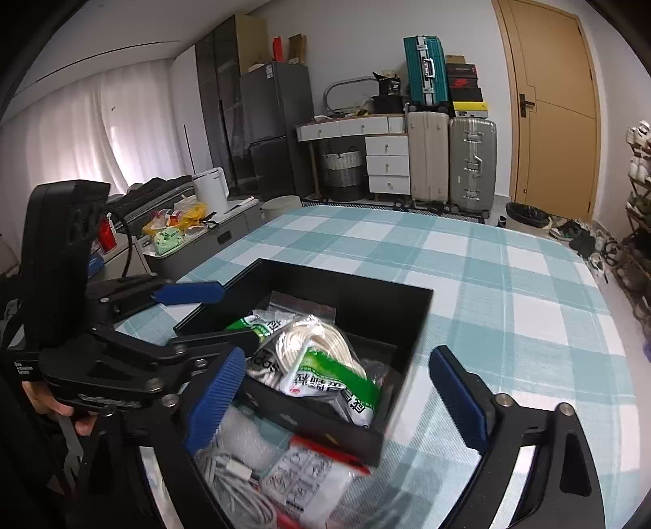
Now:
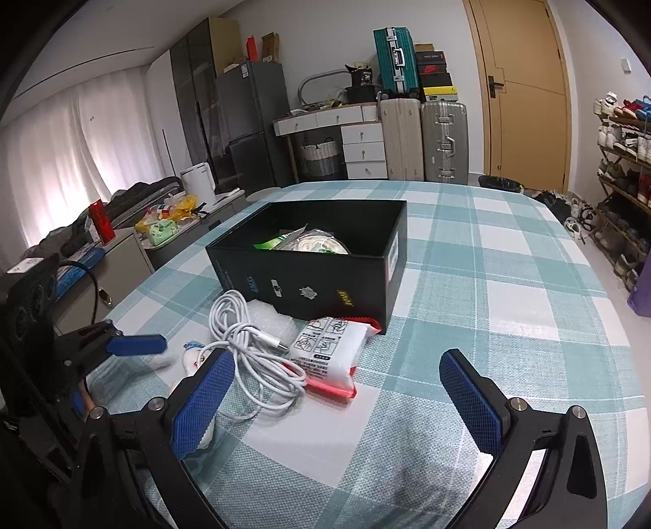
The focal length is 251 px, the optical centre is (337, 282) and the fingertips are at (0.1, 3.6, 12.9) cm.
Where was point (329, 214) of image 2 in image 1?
[335, 286]
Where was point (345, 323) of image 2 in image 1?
[328, 465]
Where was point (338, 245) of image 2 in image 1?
[338, 336]
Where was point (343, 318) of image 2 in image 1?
[328, 452]
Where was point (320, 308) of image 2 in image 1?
[303, 430]
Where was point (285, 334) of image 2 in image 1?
[259, 463]
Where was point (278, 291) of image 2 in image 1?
[255, 402]
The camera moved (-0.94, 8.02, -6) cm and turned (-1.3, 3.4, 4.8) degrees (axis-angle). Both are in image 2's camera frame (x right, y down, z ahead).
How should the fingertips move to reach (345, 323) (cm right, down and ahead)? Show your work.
Same point in image 1: (328, 465)
Lens distortion: too large to triangulate
Depth by eye ≈ 18.7 cm
Right of the camera = (x - centre x) * depth / focal length = (345 - 337) * 18.7 / 251 = 0.6 cm
Down from the camera = (y - centre y) * depth / focal length = (323 - 282) * 18.7 / 251 = 3.1 cm
From the fingertips = (right, down, depth) - fingertips = (0.6, 3.1, 18.7) - (0.1, 3.6, 12.9) = (0.5, -0.5, 5.8) cm
If I closed now, would that point be between the fingertips? no
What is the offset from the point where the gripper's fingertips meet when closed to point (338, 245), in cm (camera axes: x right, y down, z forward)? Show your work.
Same point in image 1: (338, 336)
Lens distortion: small
Without the rotation = (338, 336) rotated by (1.3, -3.4, -4.8) degrees = (327, 330)
Parallax in y = 330 - 245 = 85 px
Pixels from centre = 330 - 282 = 48 px
Depth = (focal length * move down - pixels from centre * move ahead) / parallax = (251 * 8.02 - 48 * (-6)) / 85 = (2013.02 - (-288)) / 85 = 2301.02 / 85 = 27.1 cm
Right of the camera = (x - centre x) * depth / focal length = (338 - 337) * 27.1 / 251 = 0.1 cm
Down from the camera = (y - centre y) * depth / focal length = (245 - 282) * 27.1 / 251 = -4.0 cm
From the fingertips = (right, down, depth) - fingertips = (0.1, -4.0, 27.1) - (0.1, 3.6, 12.9) = (0.0, -7.6, 14.2) cm
If I closed now, would that point be between the fingertips? no
